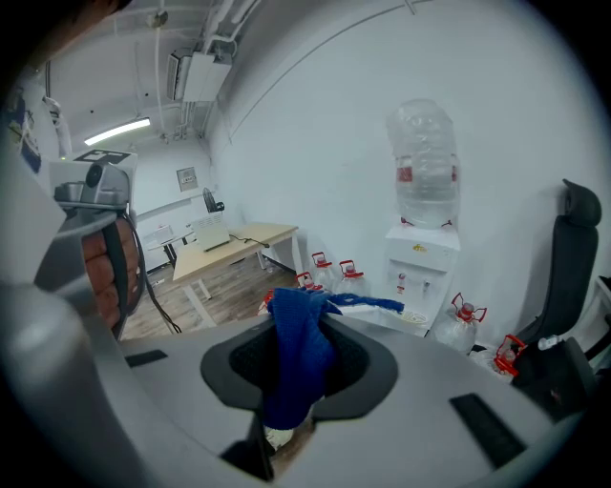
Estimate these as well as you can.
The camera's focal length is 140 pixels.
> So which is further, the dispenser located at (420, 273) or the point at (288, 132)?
The point at (288, 132) is further.
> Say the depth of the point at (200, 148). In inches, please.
127 inches, roughly.
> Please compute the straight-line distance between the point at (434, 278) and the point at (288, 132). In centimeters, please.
Around 153 centimeters, point to point.
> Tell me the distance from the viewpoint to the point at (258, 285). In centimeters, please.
I'd say 182 centimeters.
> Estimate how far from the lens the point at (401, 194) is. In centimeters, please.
Somewhere near 53 centimeters.
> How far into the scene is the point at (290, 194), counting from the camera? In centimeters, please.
About 142 centimeters from the camera.
